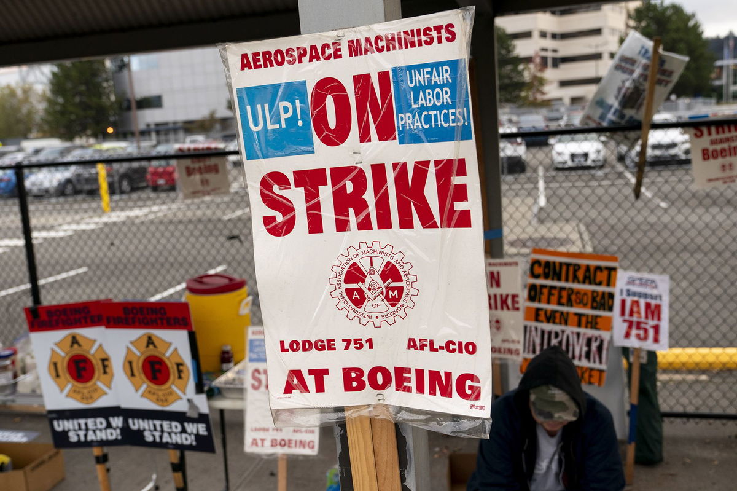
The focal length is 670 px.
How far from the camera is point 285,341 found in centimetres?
168

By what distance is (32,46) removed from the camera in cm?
474

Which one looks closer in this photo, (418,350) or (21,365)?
(418,350)

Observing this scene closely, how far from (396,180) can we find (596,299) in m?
2.63

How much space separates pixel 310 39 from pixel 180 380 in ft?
7.80

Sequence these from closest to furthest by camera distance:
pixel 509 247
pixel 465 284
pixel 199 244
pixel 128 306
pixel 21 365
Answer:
pixel 465 284 → pixel 128 306 → pixel 21 365 → pixel 509 247 → pixel 199 244

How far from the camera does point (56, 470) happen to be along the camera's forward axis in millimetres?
4301

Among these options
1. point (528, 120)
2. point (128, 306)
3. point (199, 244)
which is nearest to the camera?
point (128, 306)

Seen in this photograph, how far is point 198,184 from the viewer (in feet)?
17.1

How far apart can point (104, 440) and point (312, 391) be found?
236 cm

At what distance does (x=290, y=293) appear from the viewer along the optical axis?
166 cm

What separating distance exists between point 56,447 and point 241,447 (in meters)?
1.42

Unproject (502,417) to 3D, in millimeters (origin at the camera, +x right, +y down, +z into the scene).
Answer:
(607, 781, 3055)

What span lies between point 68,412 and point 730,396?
4.78 m

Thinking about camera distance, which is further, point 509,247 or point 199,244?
point 199,244

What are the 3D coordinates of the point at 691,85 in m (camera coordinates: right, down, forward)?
(23.49, -11.60, 48.84)

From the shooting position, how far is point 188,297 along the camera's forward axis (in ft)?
12.9

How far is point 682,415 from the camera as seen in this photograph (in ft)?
15.1

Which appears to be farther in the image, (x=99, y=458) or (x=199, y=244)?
(x=199, y=244)

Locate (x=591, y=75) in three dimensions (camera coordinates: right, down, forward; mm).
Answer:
(24897, -18973, 75000)

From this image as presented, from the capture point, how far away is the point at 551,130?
434 centimetres

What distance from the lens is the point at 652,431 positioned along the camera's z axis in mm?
4066

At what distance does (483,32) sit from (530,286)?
161 centimetres
